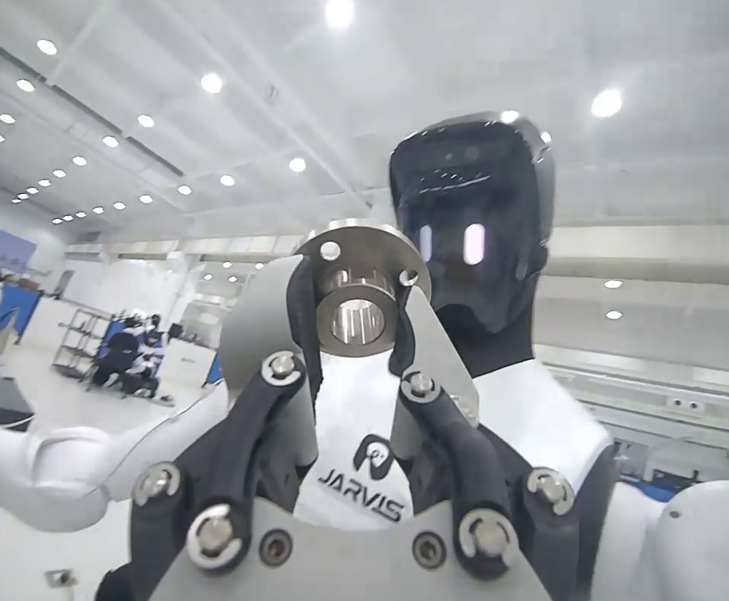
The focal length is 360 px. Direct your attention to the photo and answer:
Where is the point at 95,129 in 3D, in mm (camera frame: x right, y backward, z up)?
(-4874, -6137, 3099)

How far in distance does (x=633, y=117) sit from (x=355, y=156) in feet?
11.99

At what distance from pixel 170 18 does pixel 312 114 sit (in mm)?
2075

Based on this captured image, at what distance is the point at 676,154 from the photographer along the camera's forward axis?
4442 millimetres

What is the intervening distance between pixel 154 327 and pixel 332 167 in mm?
4254

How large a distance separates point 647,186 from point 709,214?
114.0 cm

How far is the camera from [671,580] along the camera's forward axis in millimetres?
218

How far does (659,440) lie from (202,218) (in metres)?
9.97

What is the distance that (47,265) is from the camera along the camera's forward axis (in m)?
6.72

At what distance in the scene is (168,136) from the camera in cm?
614.7

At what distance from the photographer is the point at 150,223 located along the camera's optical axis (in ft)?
24.86

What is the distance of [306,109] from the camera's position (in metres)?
5.09

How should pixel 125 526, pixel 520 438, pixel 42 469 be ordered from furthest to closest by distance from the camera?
pixel 125 526
pixel 42 469
pixel 520 438

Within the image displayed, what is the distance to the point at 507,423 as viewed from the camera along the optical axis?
0.965 feet

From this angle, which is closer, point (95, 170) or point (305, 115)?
point (305, 115)

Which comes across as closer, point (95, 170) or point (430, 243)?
point (430, 243)

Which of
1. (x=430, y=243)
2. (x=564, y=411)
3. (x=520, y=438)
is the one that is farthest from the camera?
(x=430, y=243)

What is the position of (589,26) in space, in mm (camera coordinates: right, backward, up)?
(2241, -3444, 2731)

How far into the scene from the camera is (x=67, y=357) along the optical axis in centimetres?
532.2

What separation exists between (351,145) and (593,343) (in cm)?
618.8

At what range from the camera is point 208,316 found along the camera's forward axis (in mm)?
7548

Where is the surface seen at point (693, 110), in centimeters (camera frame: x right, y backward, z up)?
(373.9, -391.4, 216.0)

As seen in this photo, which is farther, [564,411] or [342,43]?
[342,43]
